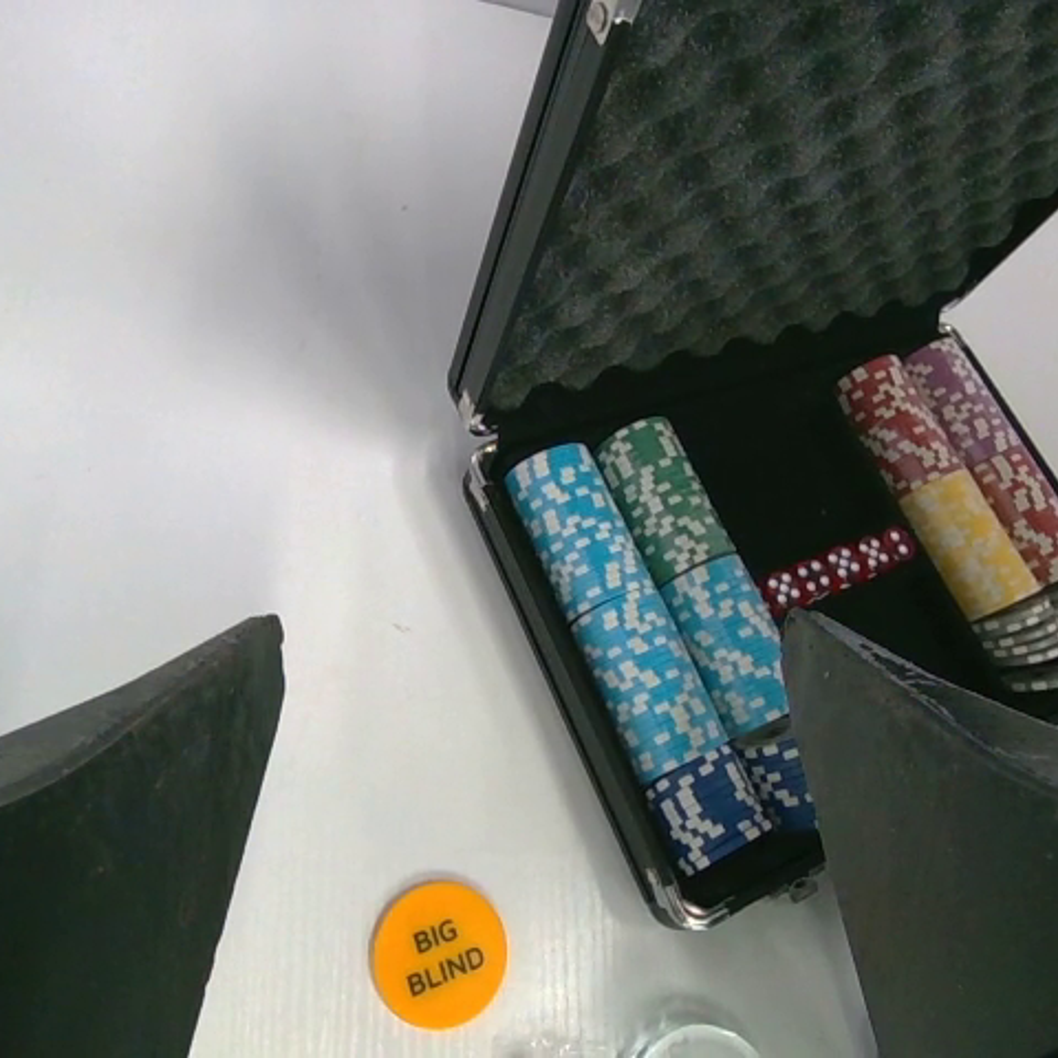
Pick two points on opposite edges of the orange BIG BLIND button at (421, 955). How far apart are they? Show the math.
Real size: about 4.8 cm
Endpoints: (373, 955), (505, 955)
Apparent size = 505 - 373 = 132 px
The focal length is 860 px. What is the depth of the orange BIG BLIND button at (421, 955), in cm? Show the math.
Distance = focal length * real size / apparent size = 860 * 4.8 / 132 = 31.3 cm
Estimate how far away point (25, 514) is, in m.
0.332
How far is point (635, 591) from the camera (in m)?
0.338
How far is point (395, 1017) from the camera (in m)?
0.298
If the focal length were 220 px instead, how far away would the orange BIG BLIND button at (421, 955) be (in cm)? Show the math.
Distance = focal length * real size / apparent size = 220 * 4.8 / 132 = 8.0 cm
